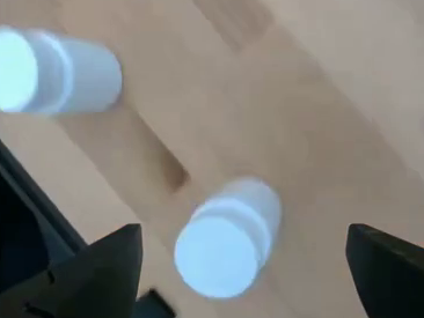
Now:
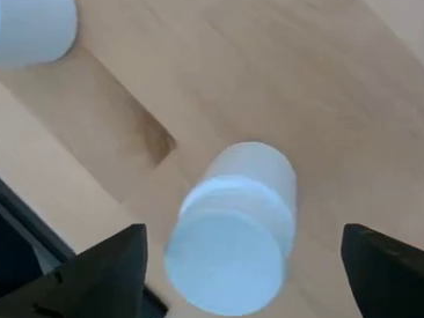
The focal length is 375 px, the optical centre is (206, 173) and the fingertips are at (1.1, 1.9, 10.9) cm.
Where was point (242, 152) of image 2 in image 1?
[240, 183]
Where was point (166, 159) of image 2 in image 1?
[180, 188]
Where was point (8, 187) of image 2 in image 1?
[53, 206]
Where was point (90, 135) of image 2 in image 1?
[124, 168]
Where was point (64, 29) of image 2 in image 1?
[111, 87]
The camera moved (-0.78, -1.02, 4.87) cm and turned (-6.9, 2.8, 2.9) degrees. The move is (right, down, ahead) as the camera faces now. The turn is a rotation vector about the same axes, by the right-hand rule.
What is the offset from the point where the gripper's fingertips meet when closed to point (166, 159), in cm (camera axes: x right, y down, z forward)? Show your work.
In image 1: (180, 188)
Lens distortion: small
With the camera's turn undone = (180, 188) rotated by (6.9, -2.8, -2.9) degrees = (161, 145)
Parallax in y = 145 - 159 = -14 px
Pixels from centre = 145 - 173 = -28 px
Depth = (focal length × move down - pixels from centre × move ahead) / parallax = (375 × (-1.02) - (-28) × 4.87) / (-14) = (-382.5 - (-136.36)) / (-14) = -246.14 / (-14) = 17.6 cm
Right of the camera = (x - centre x) × depth / focal length = (166 - 206) × 17.6 / 375 = -1.9 cm
Down from the camera = (y - centre y) × depth / focal length = (159 - 173) × 17.6 / 375 = -0.7 cm
From the fingertips = (right, down, depth) - fingertips = (-1.9, -0.7, 17.6) - (1.1, 1.9, 10.9) = (-3.0, -2.6, 6.7) cm
Between the fingers? no
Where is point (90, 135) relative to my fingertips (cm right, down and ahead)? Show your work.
In image 1: (124, 168)
Lens distortion: small, but the point shifts too little to triangulate reliably
Depth by eye ≈ 18.3 cm
Right of the camera = (x - centre x) × depth / focal length = (90 - 206) × 18.3 / 375 = -5.7 cm
Down from the camera = (y - centre y) × depth / focal length = (135 - 173) × 18.3 / 375 = -1.9 cm
From the fingertips = (right, down, depth) - fingertips = (-5.7, -1.9, 18.3) - (1.1, 1.9, 10.9) = (-6.8, -3.8, 7.4) cm
Between the fingers? no
